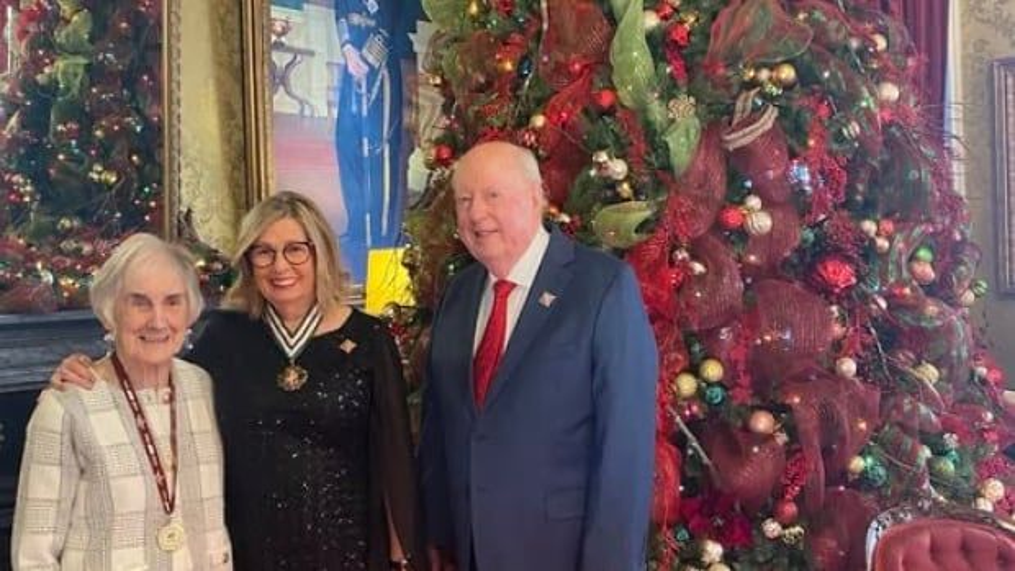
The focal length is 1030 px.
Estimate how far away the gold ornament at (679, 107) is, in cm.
251.4
